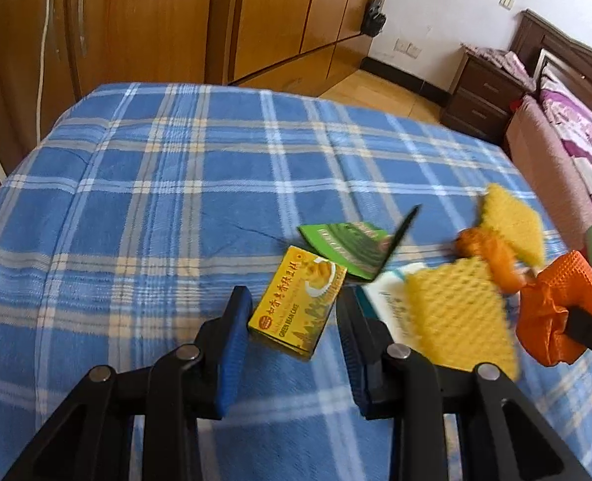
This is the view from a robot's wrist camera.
In terms of distance from the camera, by what margin does the point at (357, 86) exceed the point at (282, 122)? Answer in centimeters.
145.8cm
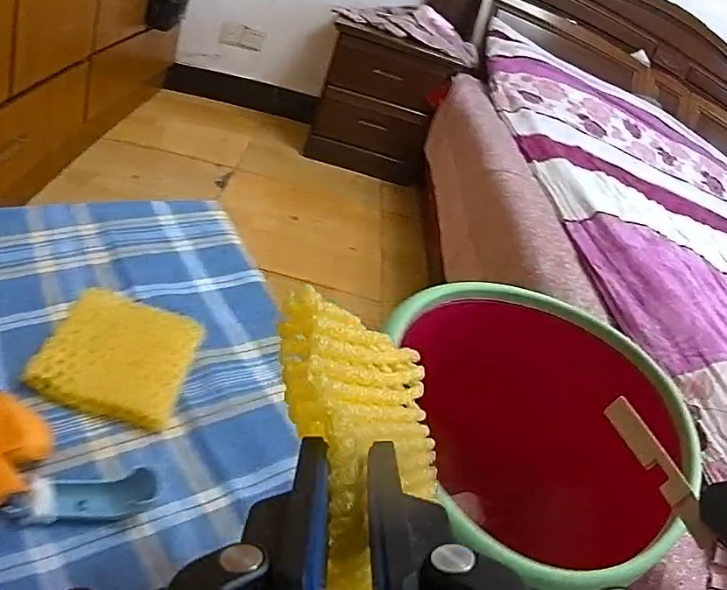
In terms of distance from the camera, by what margin does the point at (602, 14) exceed the point at (473, 386)? Answer in centimeters.
134.1cm
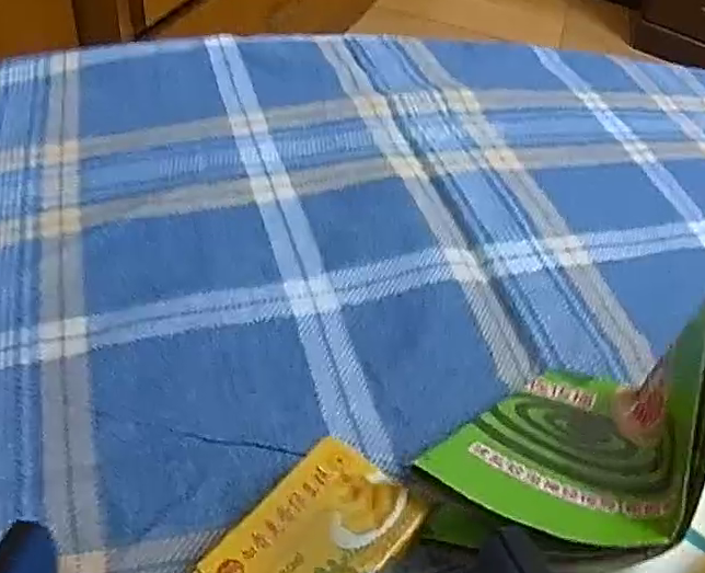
In terms of distance from the camera, by what margin does the point at (313, 121) exceed the point at (639, 448)? Answer in centimeters.
11.2cm
